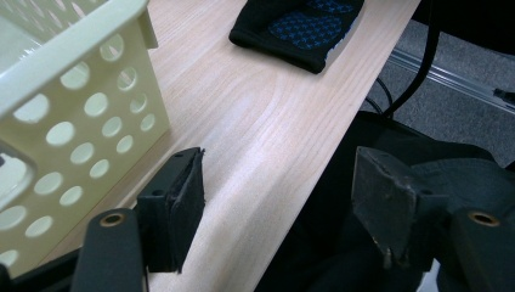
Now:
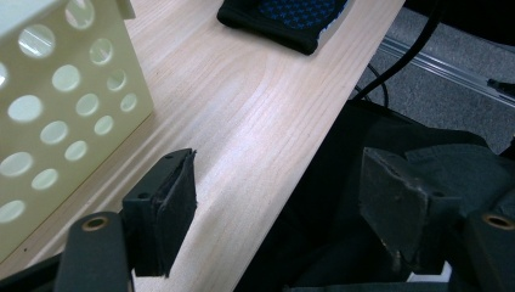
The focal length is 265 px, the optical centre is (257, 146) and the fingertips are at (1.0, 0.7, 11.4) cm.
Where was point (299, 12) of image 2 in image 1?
[308, 33]
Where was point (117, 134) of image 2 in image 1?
[136, 151]
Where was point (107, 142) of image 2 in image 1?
[127, 160]
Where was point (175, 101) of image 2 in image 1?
[189, 119]
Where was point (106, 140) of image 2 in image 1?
[126, 158]
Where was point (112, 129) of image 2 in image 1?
[132, 147]
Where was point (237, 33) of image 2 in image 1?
[248, 52]
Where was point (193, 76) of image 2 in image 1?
[206, 94]
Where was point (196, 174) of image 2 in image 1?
[208, 187]
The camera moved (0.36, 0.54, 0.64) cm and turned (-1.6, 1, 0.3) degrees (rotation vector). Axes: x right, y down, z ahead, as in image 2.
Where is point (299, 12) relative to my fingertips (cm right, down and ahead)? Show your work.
In image 1: (308, 33)
Lens distortion: small
With the camera's turn undone = (308, 33) rotated by (1.6, -1, -0.3) degrees = (303, 24)
Parallax in y = 24 - 12 = 12 px
Pixels from centre = 24 - 146 = -122 px
Depth = (focal length * move down - pixels from centre * move ahead) / parallax = (265 * 0.54 - (-122) * 0.64) / 12 = (143.1 - (-78.08)) / 12 = 221.18 / 12 = 18.4 cm
Right of the camera = (x - centre x) * depth / focal length = (299 - 257) * 18.4 / 265 = 2.9 cm
Down from the camera = (y - centre y) * depth / focal length = (12 - 146) * 18.4 / 265 = -9.3 cm
Offset = (right, down, depth) - fingertips = (2.9, -9.3, 18.4) - (1.0, 0.7, 11.4) = (1.9, -10.0, 7.0) cm
Between the fingers? no
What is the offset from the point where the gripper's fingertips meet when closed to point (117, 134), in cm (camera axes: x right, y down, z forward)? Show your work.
In image 1: (136, 151)
Lens distortion: small
With the camera's turn undone = (136, 151) rotated by (1.6, -1, -0.3) degrees = (130, 144)
Parallax in x = 130 - 117 = 13 px
Pixels from centre = 130 - 257 = -127 px
Depth = (focal length * move right - pixels from centre * move ahead) / parallax = (265 * 0.36 - (-127) * 0.64) / 13 = (95.4 - (-81.28)) / 13 = 176.68 / 13 = 13.6 cm
Right of the camera = (x - centre x) * depth / focal length = (117 - 257) * 13.6 / 265 = -7.2 cm
Down from the camera = (y - centre y) * depth / focal length = (134 - 146) * 13.6 / 265 = -0.6 cm
Offset = (right, down, depth) - fingertips = (-7.2, -0.6, 13.6) - (1.0, 0.7, 11.4) = (-8.2, -1.3, 2.2) cm
Between the fingers? no
